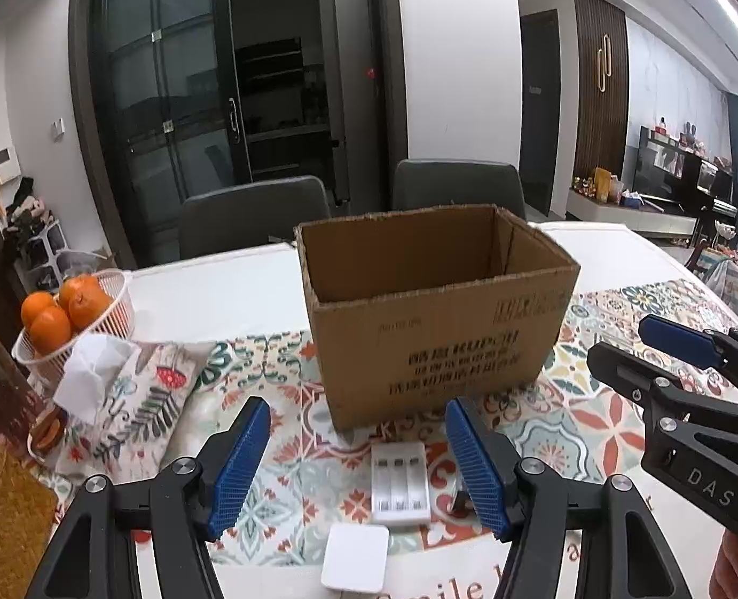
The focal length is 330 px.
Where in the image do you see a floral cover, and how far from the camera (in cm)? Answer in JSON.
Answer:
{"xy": [116, 391], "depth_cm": 24.6}

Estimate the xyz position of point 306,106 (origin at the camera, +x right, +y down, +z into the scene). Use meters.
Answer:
(-0.611, -1.978, 2.888)

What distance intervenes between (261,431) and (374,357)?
0.465 feet

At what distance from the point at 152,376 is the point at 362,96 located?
1.536 metres

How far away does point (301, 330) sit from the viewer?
424 mm

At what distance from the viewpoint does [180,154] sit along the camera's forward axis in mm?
1273

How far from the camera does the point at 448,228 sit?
1.163ft

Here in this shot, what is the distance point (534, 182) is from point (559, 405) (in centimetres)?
336.5

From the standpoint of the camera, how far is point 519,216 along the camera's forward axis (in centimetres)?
84.1

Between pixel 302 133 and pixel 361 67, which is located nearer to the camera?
pixel 361 67

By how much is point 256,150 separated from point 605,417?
3.374m

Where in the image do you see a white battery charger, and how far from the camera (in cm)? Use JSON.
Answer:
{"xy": [398, 484], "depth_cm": 23.8}

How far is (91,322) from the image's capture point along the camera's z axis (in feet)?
1.092

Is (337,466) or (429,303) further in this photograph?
(337,466)

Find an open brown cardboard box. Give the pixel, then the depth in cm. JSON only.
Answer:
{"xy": [437, 329], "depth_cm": 23.6}

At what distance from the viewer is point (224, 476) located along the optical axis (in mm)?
70

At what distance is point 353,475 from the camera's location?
0.835 feet

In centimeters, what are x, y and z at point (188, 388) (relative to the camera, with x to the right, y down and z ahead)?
(-19.8, 9.5, 31.2)

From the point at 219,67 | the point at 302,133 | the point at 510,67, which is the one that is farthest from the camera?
the point at 302,133

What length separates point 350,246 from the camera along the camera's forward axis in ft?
1.115
